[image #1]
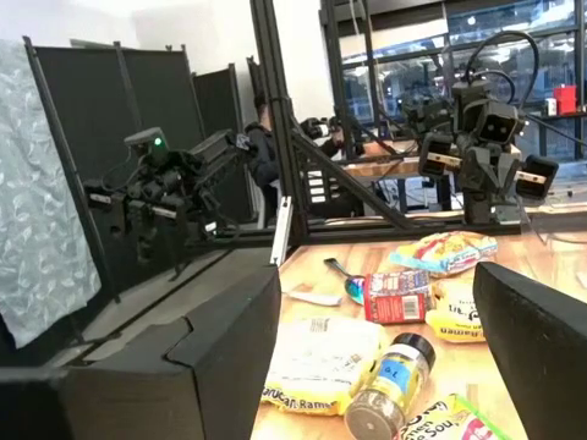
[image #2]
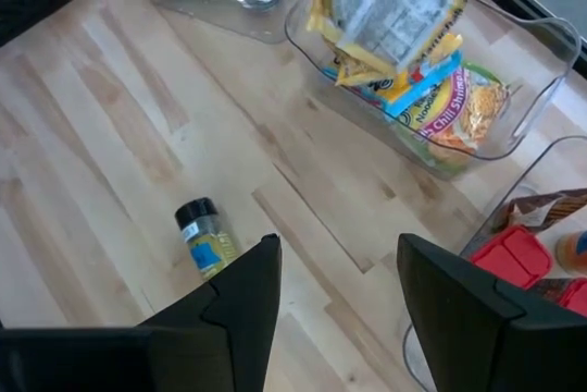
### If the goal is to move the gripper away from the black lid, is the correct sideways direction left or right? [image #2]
Right.

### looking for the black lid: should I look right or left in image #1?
Right.

